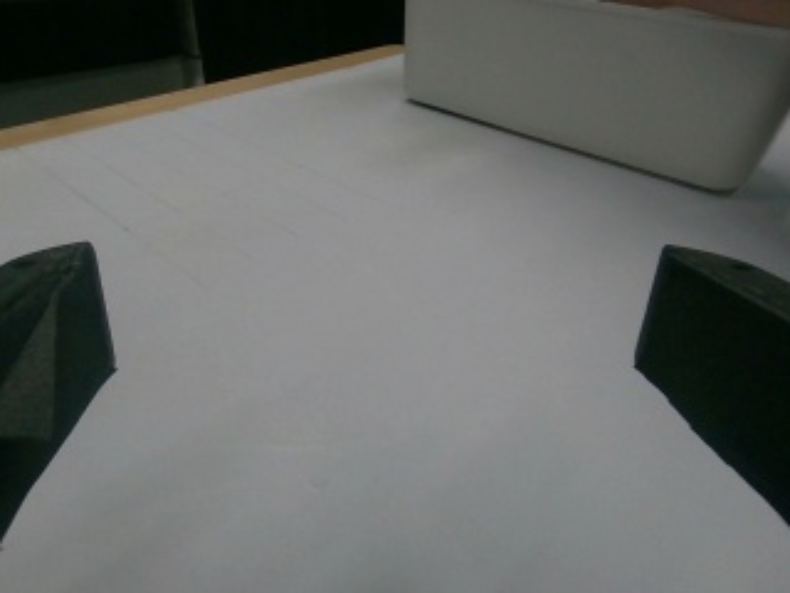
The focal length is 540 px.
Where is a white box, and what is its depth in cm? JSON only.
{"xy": [662, 90], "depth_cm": 32.0}
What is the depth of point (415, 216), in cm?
30.1
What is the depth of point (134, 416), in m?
0.182
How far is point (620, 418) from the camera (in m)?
0.188
